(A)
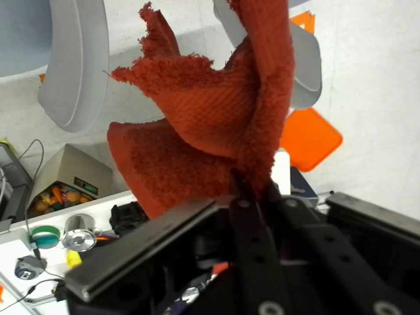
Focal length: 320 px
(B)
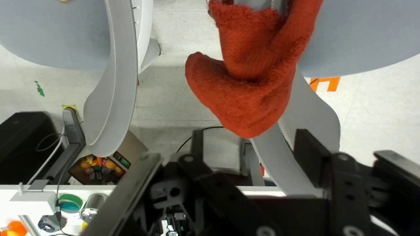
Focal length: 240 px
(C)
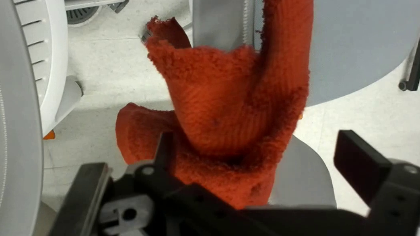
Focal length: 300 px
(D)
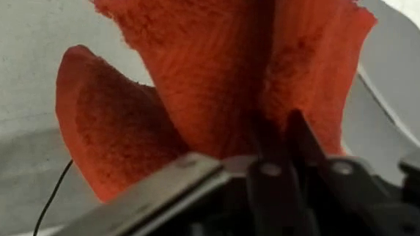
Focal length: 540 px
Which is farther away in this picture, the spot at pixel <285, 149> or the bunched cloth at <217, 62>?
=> bunched cloth at <217, 62>
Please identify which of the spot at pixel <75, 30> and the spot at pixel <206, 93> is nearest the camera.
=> spot at pixel <206, 93>
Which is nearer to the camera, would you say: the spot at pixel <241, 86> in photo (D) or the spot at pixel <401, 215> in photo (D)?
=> spot at pixel <401, 215> in photo (D)
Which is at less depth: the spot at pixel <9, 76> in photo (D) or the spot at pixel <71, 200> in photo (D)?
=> spot at pixel <9, 76> in photo (D)
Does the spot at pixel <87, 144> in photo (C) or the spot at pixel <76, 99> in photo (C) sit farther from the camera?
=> spot at pixel <87, 144> in photo (C)
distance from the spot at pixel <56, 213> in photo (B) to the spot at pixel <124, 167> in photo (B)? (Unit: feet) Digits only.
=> 1.4
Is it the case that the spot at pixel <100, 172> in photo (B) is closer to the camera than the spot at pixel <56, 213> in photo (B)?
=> No
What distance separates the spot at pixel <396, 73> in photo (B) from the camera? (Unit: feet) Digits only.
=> 4.0
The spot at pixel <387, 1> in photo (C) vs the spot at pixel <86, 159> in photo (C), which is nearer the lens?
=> spot at pixel <387, 1> in photo (C)
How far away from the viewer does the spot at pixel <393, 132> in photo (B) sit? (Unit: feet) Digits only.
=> 4.6
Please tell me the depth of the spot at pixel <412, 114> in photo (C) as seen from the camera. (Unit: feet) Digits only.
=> 4.8
